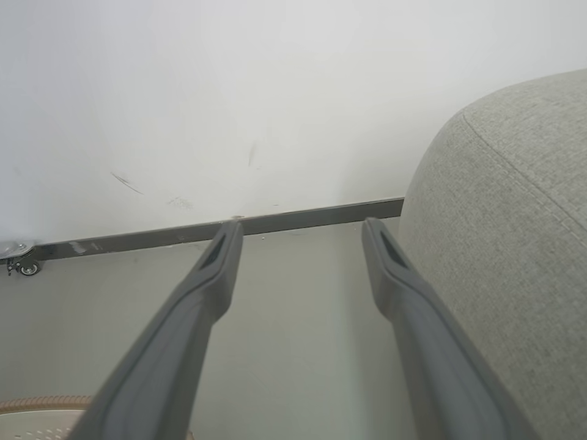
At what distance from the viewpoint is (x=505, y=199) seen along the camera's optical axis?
187mm

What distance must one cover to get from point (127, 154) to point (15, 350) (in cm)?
44.6

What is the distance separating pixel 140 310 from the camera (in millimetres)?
592

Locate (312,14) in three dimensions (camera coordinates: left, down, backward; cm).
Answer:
(-2.8, -29.2, -45.2)

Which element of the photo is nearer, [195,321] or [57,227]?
[195,321]

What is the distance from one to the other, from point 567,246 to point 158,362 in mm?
184

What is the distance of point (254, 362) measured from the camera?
0.476m

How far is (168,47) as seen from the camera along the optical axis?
48.0 centimetres

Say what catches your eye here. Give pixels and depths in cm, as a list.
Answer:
- basket [18, 409]: 31.0 cm
- white wall [200, 91]: 52.1 cm
- seat [555, 245]: 15.1 cm

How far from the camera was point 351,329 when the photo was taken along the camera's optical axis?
49.7 centimetres

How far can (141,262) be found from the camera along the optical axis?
702 millimetres

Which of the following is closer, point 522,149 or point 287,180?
point 522,149

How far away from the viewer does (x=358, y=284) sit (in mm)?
566

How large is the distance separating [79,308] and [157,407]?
72.3cm

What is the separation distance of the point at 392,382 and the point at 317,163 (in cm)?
40.0

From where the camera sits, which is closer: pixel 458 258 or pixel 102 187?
pixel 458 258

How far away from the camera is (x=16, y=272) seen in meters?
0.745

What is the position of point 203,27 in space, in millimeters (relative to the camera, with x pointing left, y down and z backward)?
(132, -284, -464)
